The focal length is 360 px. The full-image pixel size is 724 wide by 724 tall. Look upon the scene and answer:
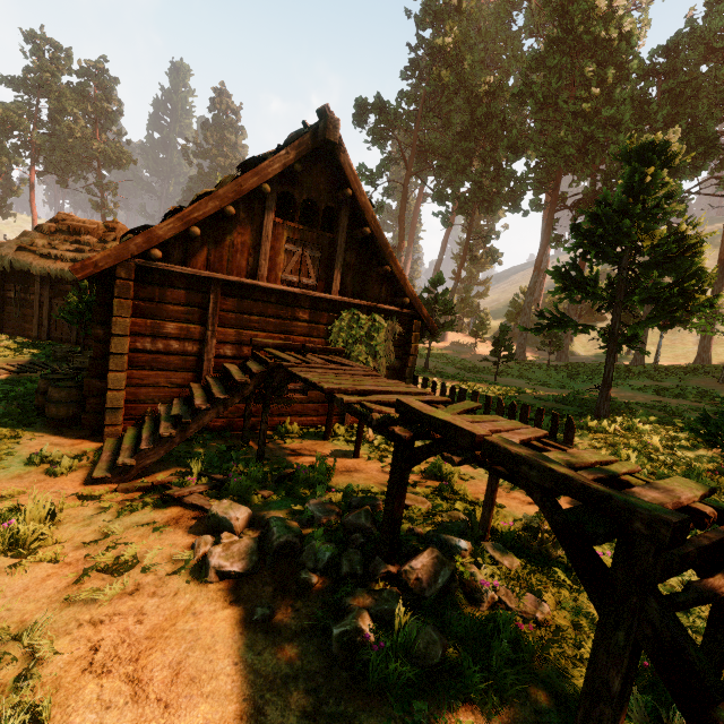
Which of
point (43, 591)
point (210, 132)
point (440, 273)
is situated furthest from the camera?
point (210, 132)

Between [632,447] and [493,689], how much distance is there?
340 inches

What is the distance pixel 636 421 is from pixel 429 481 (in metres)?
7.53

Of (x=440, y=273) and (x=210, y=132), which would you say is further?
(x=210, y=132)

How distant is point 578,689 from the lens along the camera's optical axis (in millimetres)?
2816

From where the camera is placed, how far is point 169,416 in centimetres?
676

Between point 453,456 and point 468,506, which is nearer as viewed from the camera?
point 453,456

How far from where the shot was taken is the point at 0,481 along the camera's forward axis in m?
5.45

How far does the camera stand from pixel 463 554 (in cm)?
407

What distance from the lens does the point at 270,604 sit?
3.28m

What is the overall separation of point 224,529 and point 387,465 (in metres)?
3.86

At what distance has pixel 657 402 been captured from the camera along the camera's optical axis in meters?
17.7

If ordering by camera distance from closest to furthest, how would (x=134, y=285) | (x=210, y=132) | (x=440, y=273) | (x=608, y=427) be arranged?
(x=134, y=285), (x=608, y=427), (x=440, y=273), (x=210, y=132)

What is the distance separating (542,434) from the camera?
3836 mm

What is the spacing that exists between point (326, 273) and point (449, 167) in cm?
2929

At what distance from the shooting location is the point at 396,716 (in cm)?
255

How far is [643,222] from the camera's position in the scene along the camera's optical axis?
39.9 ft

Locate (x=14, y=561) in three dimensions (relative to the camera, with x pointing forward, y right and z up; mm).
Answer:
(3680, -3536, -2030)

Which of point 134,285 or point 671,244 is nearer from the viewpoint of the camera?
point 134,285

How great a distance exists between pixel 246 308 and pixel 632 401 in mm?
18172

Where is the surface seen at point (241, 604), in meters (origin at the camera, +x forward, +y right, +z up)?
(3.25, -1.08, -2.18)

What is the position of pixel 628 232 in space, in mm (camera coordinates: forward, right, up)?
(10695, 7871, 3827)

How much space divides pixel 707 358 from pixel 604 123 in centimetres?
1930
